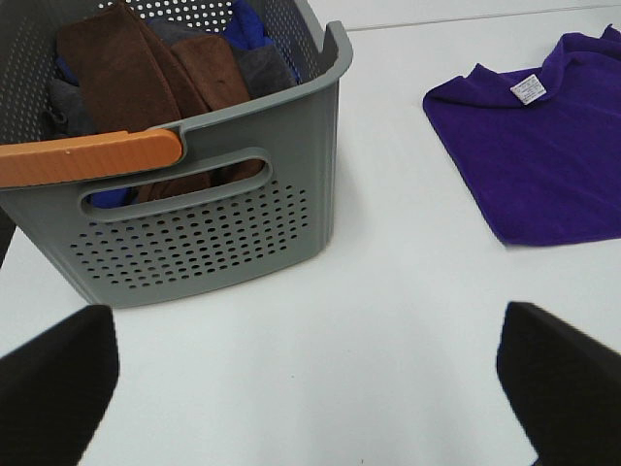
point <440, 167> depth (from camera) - 20.0 inches
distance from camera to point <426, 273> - 16.6 inches
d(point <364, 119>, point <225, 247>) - 10.6 inches
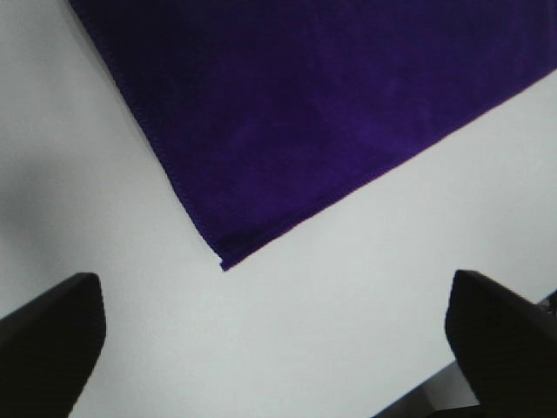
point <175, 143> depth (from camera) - 8.5 inches
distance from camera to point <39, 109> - 7.7 inches
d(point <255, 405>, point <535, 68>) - 11.0 inches
